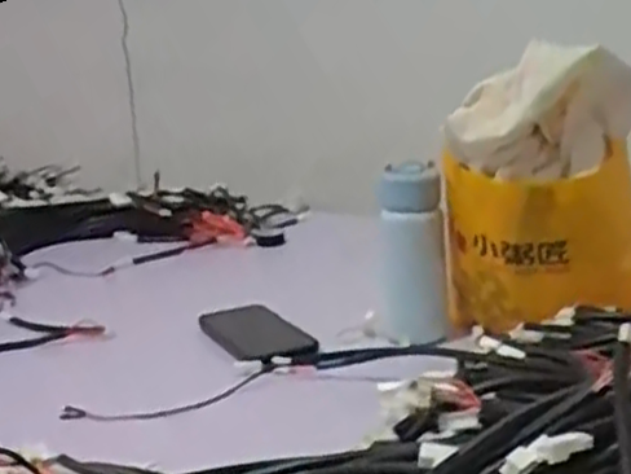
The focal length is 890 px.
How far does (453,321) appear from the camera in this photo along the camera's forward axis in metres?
0.909

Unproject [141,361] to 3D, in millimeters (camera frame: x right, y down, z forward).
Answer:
(-196, 141, 1012)

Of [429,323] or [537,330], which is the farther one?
[429,323]

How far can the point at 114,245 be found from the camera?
122.7cm

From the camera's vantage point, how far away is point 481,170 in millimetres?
785

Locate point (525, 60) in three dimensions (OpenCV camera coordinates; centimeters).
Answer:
(18.3, -15.3, 77.3)

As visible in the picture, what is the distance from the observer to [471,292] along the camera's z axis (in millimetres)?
878

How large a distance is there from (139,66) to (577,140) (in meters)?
1.317

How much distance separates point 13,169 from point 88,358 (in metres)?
0.588

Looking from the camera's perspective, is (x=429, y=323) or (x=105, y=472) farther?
(x=429, y=323)

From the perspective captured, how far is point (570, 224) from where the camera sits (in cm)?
77.4

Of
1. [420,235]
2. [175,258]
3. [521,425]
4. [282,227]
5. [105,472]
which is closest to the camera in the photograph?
[521,425]

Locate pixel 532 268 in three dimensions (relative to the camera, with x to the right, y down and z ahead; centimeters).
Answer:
(20.0, 2.9, 81.9)

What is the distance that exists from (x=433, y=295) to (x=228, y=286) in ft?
1.229

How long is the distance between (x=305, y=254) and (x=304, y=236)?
0.112ft

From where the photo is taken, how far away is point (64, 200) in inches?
52.55

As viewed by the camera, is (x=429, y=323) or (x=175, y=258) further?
(x=175, y=258)

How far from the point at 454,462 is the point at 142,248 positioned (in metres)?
0.848

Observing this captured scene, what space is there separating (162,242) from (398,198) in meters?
0.480

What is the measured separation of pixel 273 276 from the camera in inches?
49.39

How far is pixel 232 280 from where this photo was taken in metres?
1.216

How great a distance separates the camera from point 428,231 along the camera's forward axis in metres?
0.881

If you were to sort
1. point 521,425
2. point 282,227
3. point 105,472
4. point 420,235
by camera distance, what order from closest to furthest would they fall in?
point 521,425
point 105,472
point 420,235
point 282,227
